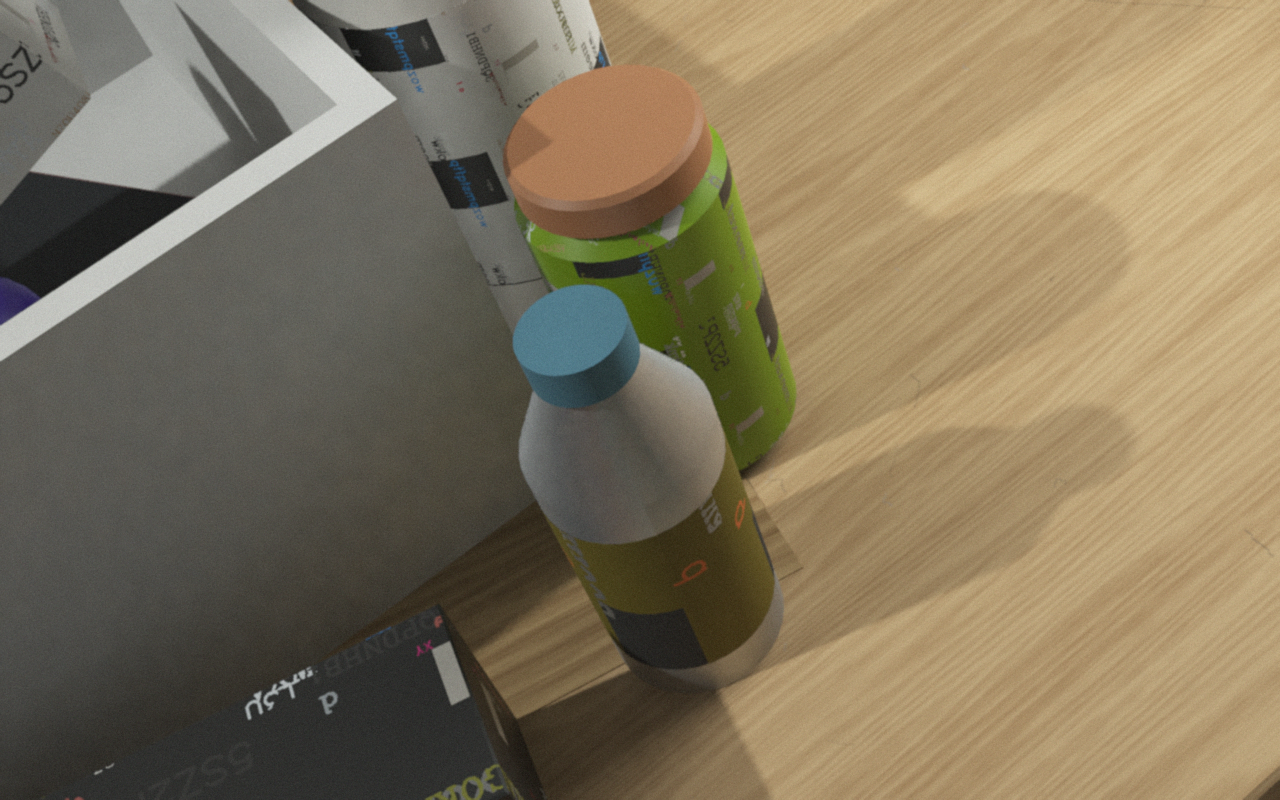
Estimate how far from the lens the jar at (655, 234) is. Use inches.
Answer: The camera is 18.0 inches from the jar at (655, 234).
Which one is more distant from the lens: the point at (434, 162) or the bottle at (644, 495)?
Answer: Looks like the point at (434, 162).
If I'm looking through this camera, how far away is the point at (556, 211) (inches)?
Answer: I'd say 17.8 inches.
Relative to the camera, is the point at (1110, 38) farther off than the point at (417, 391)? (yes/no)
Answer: yes
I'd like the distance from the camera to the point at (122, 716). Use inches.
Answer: Around 19.9 inches.
